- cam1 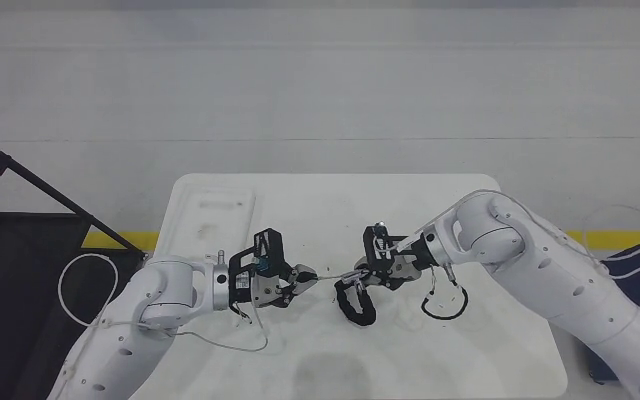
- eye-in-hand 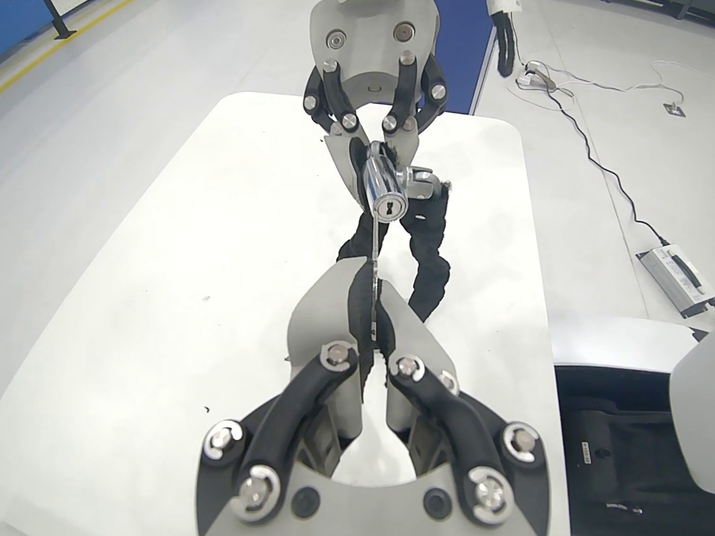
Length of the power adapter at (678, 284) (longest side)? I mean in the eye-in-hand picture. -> 10.7 inches.
